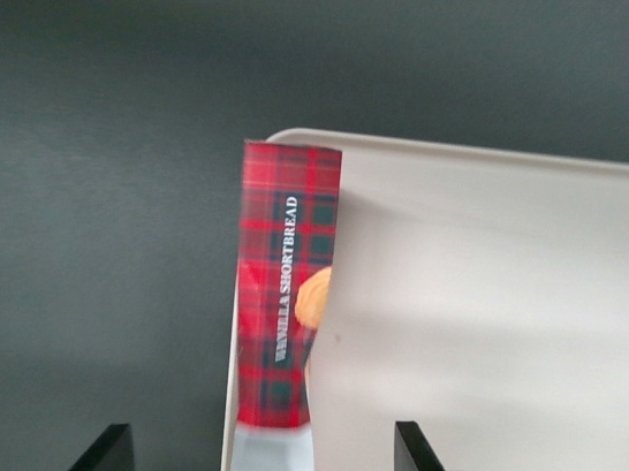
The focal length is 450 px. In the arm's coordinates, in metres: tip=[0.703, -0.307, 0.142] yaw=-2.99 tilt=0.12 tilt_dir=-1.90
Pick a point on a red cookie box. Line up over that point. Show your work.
Red cookie box: pixel (287, 301)
Where the gripper would land: (261, 396)
Error right in the image ≈ 0.012 m
Error up in the image ≈ 0.043 m
Image right, in the arm's axes = (cos(yaw), sin(yaw)) = (cos(-2.99), sin(-2.99)) = (-0.989, -0.151)
Image up, in the arm's axes = (-sin(yaw), cos(yaw)) = (0.151, -0.989)
Move = error right × image right + error up × image up = 0.012 × (-0.989, -0.151) + 0.043 × (0.151, -0.989) = (-0.005, -0.044) m
Goal = tip + move = (0.703, -0.307) + (-0.005, -0.044) = (0.698, -0.351) m
Distance to move = √((-0.005)² + (-0.044)²) = 0.044 m
Lined up to begin with (within 0.02 m)? 0.044 ≥ 0.02, so no
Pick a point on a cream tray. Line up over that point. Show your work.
Cream tray: pixel (497, 324)
Where the gripper would land: (261, 396)
Error right in the image ≈ 0.156 m
Error up in the image ≈ 0.015 m
Image right, in the arm's axes = (cos(yaw), sin(yaw)) = (cos(-2.99), sin(-2.99)) = (-0.989, -0.151)
Image up, in the arm's axes = (-sin(yaw), cos(yaw)) = (0.151, -0.989)
Move = error right × image right + error up × image up = 0.156 × (-0.989, -0.151) + 0.015 × (0.151, -0.989) = (-0.152, -0.038) m
Goal = tip + move = (0.703, -0.307) + (-0.152, -0.038) = (0.551, -0.345) m
Distance to move = √((-0.152)² + (-0.038)²) = 0.157 m
Lined up to begin with (within 0.02 m)? 0.157 ≥ 0.02, so no
